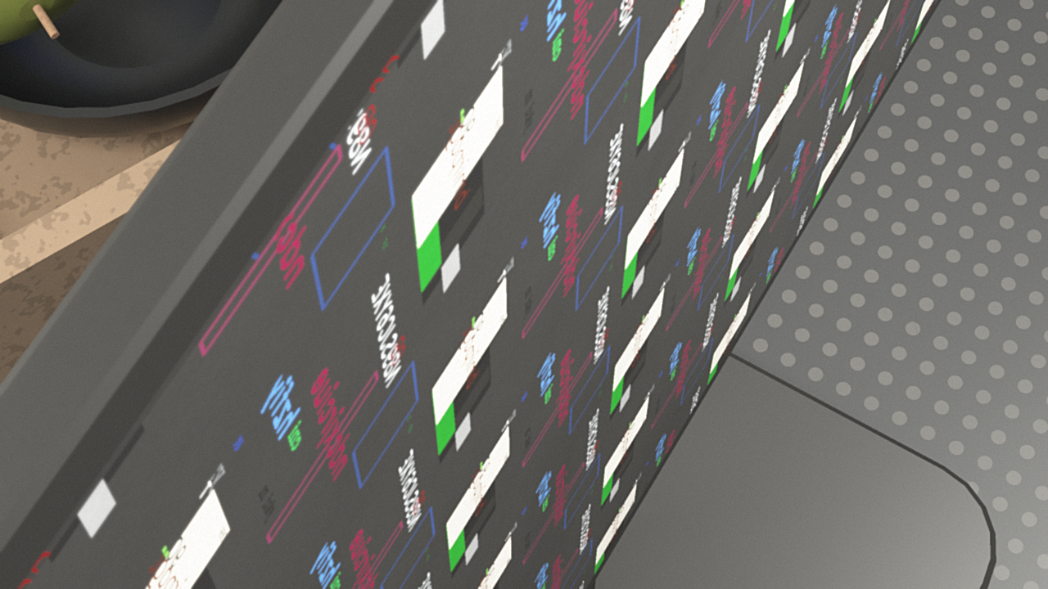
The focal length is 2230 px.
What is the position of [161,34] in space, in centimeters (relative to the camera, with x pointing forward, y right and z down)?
(67.4, -11.0, -7.9)

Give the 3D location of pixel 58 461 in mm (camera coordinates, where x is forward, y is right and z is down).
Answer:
(170, -36, 13)

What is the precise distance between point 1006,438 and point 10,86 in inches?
12.06

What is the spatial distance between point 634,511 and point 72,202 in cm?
17.4

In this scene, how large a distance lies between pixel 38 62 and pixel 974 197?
11.14 inches

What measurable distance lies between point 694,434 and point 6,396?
0.457 metres

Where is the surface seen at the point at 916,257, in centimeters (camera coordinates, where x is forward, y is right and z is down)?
(65.2, 11.5, -1.1)

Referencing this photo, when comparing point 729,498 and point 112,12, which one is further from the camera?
point 112,12

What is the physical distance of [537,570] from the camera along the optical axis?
414 millimetres

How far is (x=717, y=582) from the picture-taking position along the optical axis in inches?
23.71

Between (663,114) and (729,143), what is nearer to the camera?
(663,114)

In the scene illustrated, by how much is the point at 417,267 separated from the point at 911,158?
1.483ft

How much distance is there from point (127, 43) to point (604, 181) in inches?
15.84

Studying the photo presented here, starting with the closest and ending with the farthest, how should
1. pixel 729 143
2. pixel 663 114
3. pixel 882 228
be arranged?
pixel 663 114 → pixel 729 143 → pixel 882 228

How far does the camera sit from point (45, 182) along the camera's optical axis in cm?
65.9

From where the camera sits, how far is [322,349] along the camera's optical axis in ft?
0.711

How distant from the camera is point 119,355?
17.3 centimetres

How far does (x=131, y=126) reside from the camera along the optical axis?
616mm

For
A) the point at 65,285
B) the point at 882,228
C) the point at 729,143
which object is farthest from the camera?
the point at 882,228

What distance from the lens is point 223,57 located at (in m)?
0.669

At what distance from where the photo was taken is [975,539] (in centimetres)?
60.7

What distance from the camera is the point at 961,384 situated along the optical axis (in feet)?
2.086

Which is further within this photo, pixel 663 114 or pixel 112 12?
pixel 112 12
